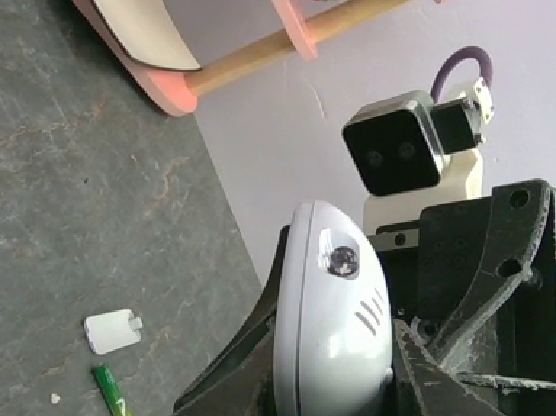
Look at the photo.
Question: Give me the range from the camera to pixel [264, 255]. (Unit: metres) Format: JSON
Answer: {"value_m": 0.832}

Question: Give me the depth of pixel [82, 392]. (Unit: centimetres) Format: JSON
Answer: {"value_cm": 37.6}

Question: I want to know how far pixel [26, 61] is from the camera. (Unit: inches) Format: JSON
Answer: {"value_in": 19.0}

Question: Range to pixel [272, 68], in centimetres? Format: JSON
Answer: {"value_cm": 82.4}

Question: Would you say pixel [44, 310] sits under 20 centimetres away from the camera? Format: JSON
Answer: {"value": false}

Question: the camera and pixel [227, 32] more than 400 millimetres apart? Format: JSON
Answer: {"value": true}

